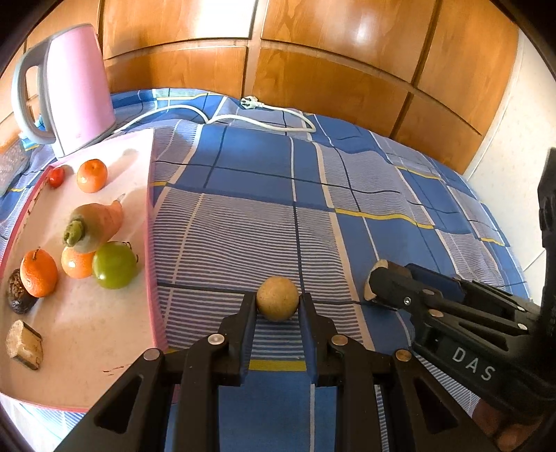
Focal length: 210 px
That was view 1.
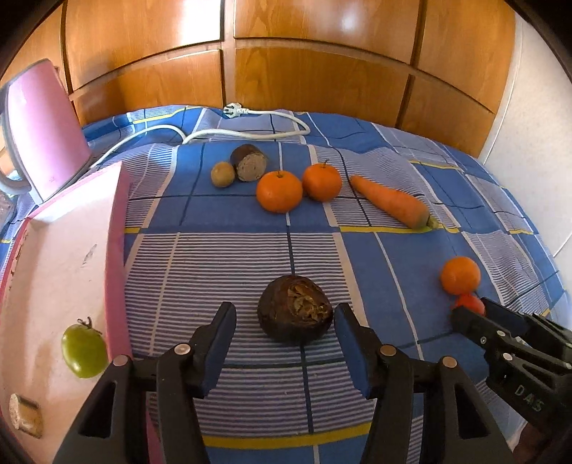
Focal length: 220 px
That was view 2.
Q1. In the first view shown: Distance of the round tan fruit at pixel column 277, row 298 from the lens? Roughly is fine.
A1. Somewhere near 11 centimetres.

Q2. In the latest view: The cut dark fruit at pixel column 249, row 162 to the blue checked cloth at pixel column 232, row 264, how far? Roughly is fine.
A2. About 11 centimetres.

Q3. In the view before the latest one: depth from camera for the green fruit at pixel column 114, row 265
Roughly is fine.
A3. Estimated at 10 centimetres.

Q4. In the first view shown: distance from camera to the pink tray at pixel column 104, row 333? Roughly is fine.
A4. Looks like 10 centimetres.

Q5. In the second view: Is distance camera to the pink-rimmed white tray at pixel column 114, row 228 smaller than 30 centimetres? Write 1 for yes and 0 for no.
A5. 1

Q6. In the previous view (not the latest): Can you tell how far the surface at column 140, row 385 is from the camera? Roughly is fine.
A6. Its depth is about 5 centimetres.

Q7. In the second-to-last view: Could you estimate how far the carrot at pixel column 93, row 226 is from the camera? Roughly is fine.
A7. It's about 8 centimetres away.

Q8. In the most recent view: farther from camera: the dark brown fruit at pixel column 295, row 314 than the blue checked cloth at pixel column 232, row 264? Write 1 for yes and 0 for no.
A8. 0

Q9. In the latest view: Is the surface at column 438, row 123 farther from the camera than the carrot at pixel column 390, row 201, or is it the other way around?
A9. The surface at column 438, row 123 is the more distant one.

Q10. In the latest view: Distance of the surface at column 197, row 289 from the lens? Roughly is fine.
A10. 14 centimetres or so.

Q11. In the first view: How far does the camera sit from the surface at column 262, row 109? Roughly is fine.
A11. Roughly 38 centimetres from the viewpoint.

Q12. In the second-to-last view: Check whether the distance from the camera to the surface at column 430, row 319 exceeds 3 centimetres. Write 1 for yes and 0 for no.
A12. 1

